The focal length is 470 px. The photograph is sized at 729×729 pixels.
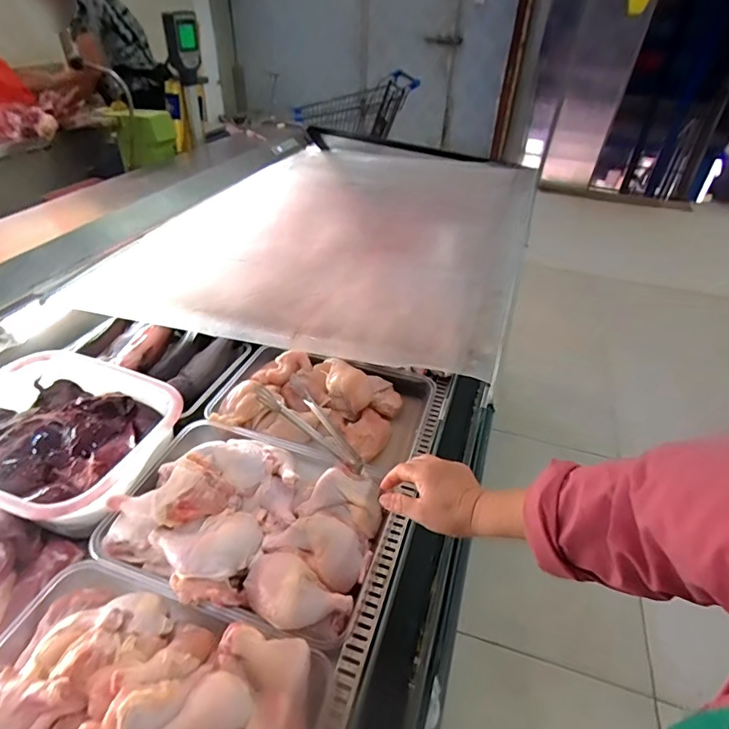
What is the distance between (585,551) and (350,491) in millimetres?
434

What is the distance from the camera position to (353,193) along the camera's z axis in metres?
1.560

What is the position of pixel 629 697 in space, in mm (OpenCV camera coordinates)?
(673, 845, 1192)

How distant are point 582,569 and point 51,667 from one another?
0.601 metres

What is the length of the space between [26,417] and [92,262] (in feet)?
1.287

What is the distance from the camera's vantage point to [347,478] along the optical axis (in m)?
0.790

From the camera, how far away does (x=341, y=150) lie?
6.129 ft

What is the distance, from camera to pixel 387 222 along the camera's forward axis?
4.411 feet

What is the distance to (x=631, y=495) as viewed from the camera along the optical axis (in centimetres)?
35.4

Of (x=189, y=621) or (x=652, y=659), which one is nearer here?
(x=189, y=621)

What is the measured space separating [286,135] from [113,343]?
1.173 metres

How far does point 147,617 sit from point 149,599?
26 mm

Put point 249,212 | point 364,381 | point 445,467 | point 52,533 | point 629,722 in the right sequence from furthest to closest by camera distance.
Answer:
1. point 249,212
2. point 629,722
3. point 364,381
4. point 52,533
5. point 445,467

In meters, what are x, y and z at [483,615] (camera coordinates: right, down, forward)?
(0.329, 0.693, 1.295)

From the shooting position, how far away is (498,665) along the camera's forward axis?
1231 mm

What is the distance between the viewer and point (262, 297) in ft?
3.020

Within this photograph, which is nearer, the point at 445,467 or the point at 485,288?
the point at 445,467

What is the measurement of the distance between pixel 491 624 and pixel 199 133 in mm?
1804

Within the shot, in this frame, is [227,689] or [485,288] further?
[485,288]

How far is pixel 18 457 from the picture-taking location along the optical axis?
2.632ft

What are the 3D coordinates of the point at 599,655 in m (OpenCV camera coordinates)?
(0.624, 0.772, 1.245)

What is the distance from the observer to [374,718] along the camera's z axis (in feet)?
1.892

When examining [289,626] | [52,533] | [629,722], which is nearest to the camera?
[289,626]
